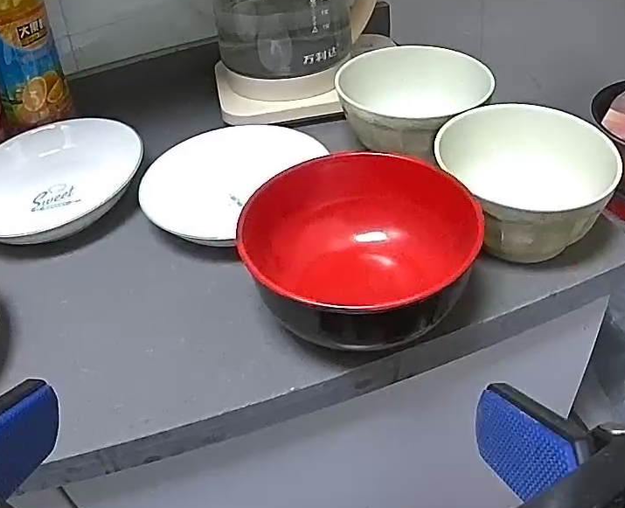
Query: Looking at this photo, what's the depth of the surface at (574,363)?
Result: Roughly 55.3 cm
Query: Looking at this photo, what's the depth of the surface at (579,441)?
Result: Roughly 9.5 cm
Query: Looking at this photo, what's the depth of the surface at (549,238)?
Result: Roughly 44.2 cm
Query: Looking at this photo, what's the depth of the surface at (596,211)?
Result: Roughly 42.8 cm
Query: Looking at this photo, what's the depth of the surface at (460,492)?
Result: Roughly 61.5 cm
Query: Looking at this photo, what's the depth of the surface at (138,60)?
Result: Roughly 73.6 cm
